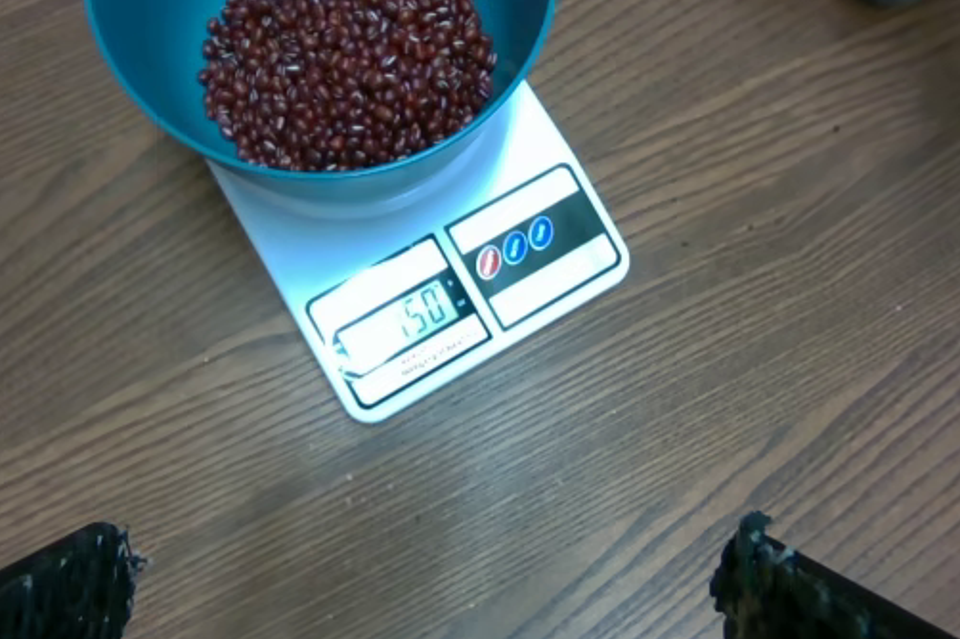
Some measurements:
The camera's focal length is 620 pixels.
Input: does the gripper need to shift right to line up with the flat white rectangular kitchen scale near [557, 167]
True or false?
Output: true
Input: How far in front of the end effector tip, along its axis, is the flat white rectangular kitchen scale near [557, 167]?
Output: Approximately 9.1 inches.
